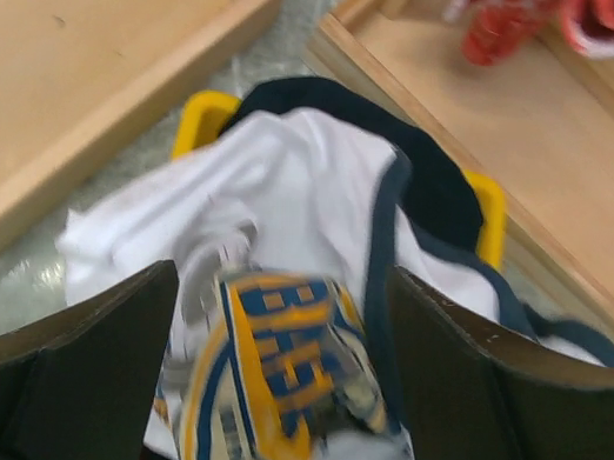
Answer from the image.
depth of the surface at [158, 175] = 22 centimetres
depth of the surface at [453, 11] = 34 centimetres
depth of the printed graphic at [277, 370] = 18 centimetres
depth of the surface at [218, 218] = 23 centimetres
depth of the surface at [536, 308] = 42 centimetres
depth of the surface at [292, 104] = 30 centimetres
